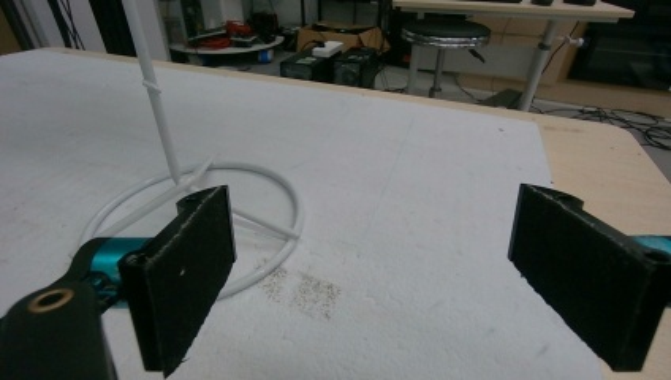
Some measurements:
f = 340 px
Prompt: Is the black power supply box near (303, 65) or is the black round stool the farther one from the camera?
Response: The black power supply box.

